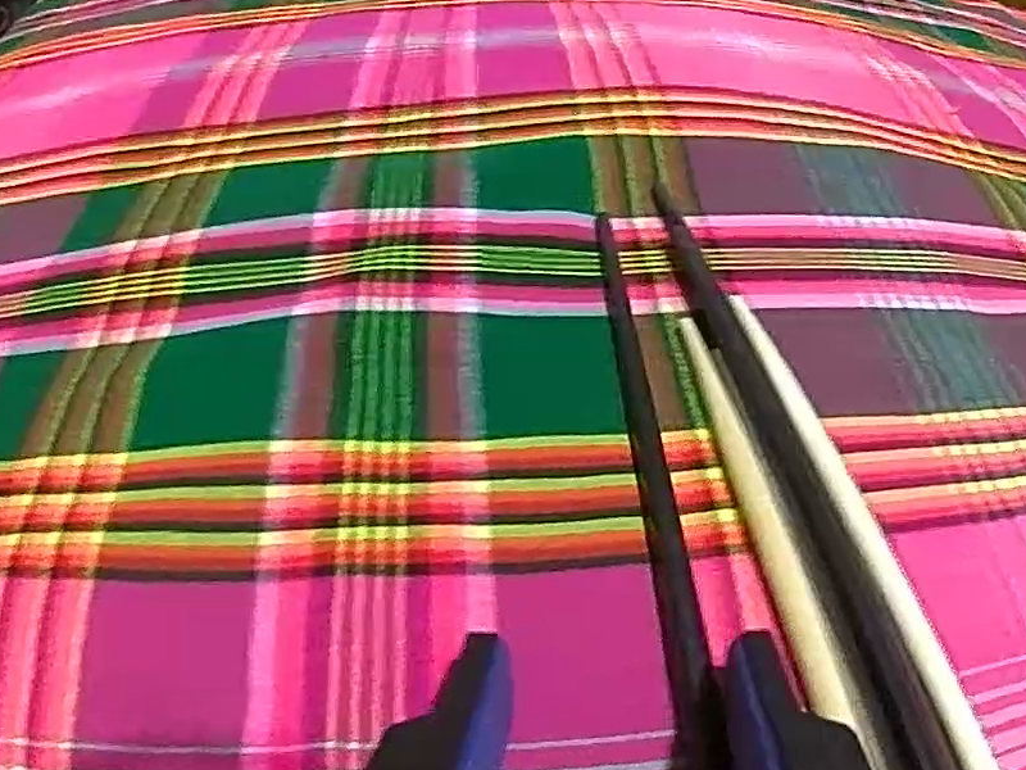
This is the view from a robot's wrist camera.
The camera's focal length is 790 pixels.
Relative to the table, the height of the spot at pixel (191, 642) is 0.0 cm.
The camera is 12.1 cm above the table.
